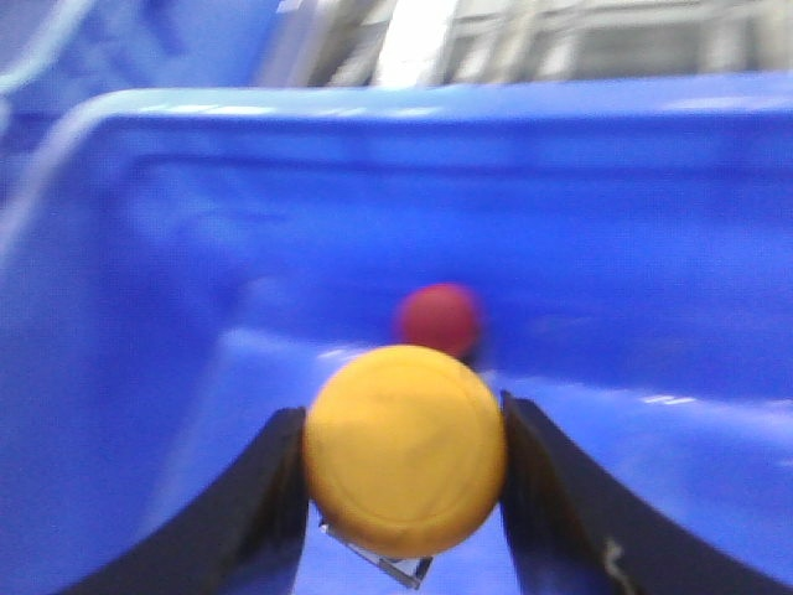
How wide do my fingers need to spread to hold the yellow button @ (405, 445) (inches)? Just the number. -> 1.2
